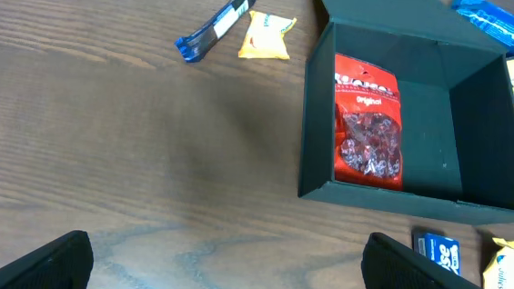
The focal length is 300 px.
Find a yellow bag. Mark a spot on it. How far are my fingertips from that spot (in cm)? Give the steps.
Where the fingertips would meet: pixel (222, 248), depth: about 9.5 cm
Yellow bag: pixel (264, 46), depth: about 36.4 cm
Forward = object depth - fingertip depth = 36.4 - 9.5 = 26.9 cm
Right of the fingertips: about 4.9 cm
Down from the fingertips: about -15.4 cm
Total distance = sqrt(forward^2 + right^2 + down^2) = sqrt(26.9^2 + 4.9^2 + (-15.4)^2) = 31.4 cm
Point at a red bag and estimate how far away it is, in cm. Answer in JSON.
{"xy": [367, 154], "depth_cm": 30.6}
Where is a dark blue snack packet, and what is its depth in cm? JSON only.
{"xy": [193, 44], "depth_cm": 35.3}
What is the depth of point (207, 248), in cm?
30.0
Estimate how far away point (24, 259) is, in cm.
7.2
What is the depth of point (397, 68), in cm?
36.7
